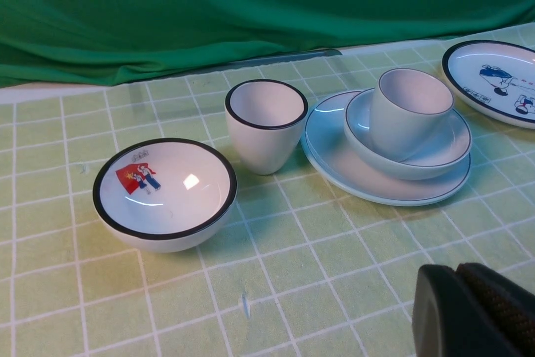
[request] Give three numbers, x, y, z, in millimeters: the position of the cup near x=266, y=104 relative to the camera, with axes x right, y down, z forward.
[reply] (-15, -78, 439)
